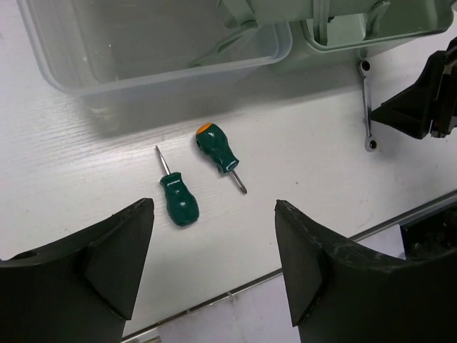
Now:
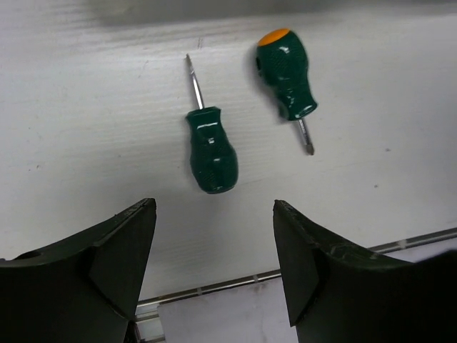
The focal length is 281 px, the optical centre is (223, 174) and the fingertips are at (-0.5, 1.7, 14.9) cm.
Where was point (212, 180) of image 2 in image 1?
[182, 216]
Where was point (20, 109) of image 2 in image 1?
[55, 193]
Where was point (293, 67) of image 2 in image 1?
[218, 141]
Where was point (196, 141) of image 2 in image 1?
[168, 194]
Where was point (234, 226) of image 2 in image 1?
[205, 253]
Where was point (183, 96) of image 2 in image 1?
[157, 170]
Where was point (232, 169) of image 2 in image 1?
[194, 207]
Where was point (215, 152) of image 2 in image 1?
[181, 198]
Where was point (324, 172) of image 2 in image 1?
[258, 204]
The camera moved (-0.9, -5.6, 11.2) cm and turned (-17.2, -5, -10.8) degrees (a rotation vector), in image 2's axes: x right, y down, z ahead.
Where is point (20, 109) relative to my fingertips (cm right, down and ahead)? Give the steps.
Match in image 1: (55, 193)
Lens distortion: small
Without the rotation = (55, 193) rotated by (17.2, 5, 10.8) degrees = (88, 79)
Shift in x = 88 - 20 = 68 px
Pixels from centre = 88 - 223 = -135 px
Depth = (focal length × move right - pixels from centre × move ahead) / shift = (281 × (-0.9) - (-135) × 11.2) / 68 = (-252.9 - (-1512)) / 68 = 1259.1 / 68 = 18.5 cm
Right of the camera = (x - centre x) × depth / focal length = (20 - 223) × 18.5 / 281 = -13.4 cm
Down from the camera = (y - centre y) × depth / focal length = (109 - 174) × 18.5 / 281 = -4.3 cm
From the fingertips = (right, down, depth) - fingertips = (-13.4, -4.3, 18.5) - (-0.5, 1.7, 14.9) = (-12.9, -6.0, 3.6) cm
Would closing now pinch that exact spot? no
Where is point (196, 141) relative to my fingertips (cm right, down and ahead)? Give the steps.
Match in image 1: (168, 194)
Lens distortion: small
Without the rotation = (168, 194) rotated by (17.2, 5, 10.8) degrees = (197, 101)
Shift in y = 101 - 141 = -40 px
Pixels from centre = 101 - 174 = -73 px
Depth = (focal length × move down - pixels from centre × move ahead) / shift = (281 × (-5.6) - (-73) × 11.2) / (-40) = (-1573.6 - (-817.6)) / (-40) = -756 / (-40) = 18.9 cm
Right of the camera = (x - centre x) × depth / focal length = (196 - 223) × 18.9 / 281 = -1.8 cm
Down from the camera = (y - centre y) × depth / focal length = (141 - 174) × 18.9 / 281 = -2.2 cm
From the fingertips = (right, down, depth) - fingertips = (-1.8, -2.2, 18.9) - (-0.5, 1.7, 14.9) = (-1.3, -3.9, 4.0) cm
Would closing now pinch that exact spot? no
